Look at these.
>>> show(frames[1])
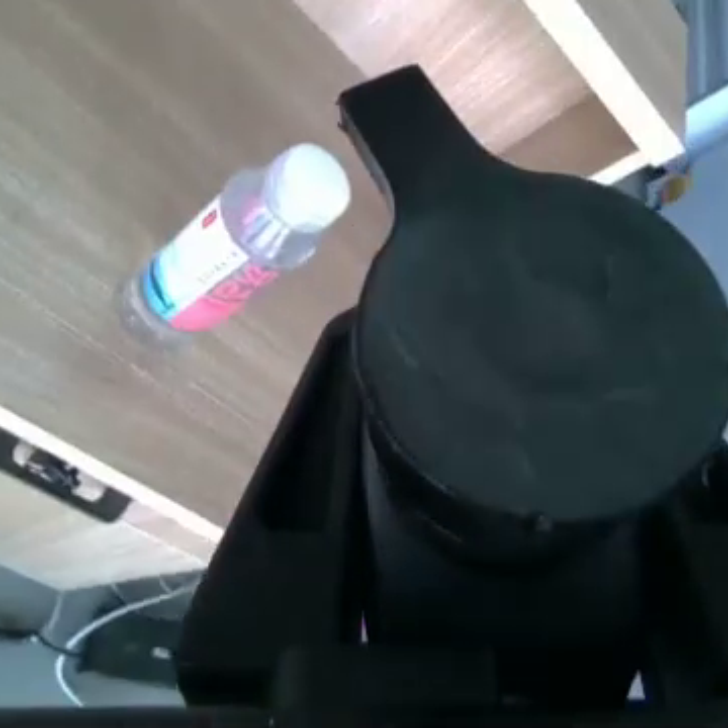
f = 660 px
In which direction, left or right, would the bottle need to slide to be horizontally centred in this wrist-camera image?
Right
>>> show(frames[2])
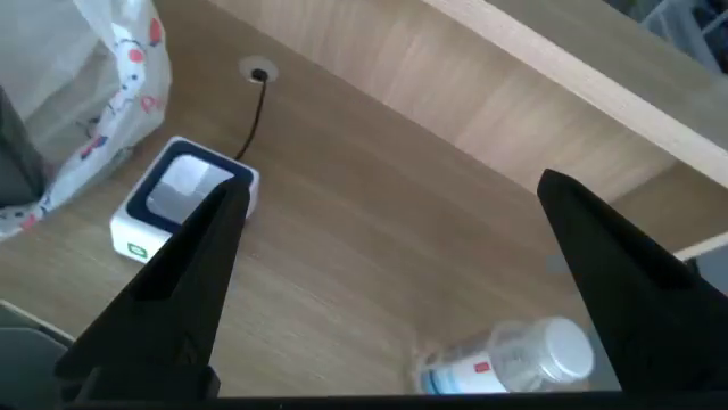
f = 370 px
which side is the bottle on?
Right
